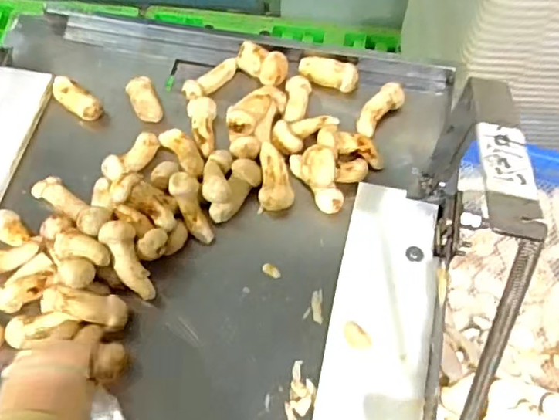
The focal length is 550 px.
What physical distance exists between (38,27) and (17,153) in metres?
0.198

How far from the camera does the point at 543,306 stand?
77.5 cm

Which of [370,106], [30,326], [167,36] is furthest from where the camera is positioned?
[167,36]

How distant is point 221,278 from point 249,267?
3.2cm

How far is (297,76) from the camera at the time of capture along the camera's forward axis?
67.0cm

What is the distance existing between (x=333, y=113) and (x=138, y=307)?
317 mm

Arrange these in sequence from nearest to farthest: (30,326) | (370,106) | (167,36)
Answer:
(30,326) → (370,106) → (167,36)

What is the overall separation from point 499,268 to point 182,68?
525 millimetres

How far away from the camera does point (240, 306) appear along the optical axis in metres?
0.578

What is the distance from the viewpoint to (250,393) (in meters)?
0.542

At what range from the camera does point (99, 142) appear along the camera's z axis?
674 millimetres

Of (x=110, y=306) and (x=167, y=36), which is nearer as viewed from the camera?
(x=110, y=306)

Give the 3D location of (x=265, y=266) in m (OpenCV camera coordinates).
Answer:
(-0.014, 0.060, 0.590)

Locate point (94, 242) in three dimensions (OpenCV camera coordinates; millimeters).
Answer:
(-186, 32, 557)

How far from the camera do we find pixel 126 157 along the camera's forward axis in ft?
2.058

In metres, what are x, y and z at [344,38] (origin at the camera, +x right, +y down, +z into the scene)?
(0.194, -0.511, 1.648)

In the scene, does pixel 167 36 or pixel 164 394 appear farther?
pixel 167 36

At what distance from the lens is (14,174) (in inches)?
25.44

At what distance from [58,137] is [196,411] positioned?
0.366 meters

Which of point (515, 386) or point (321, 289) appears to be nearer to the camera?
point (321, 289)

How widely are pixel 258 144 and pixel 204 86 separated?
105mm

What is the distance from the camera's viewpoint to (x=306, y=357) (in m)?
0.550

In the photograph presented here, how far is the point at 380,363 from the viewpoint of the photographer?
0.529 meters
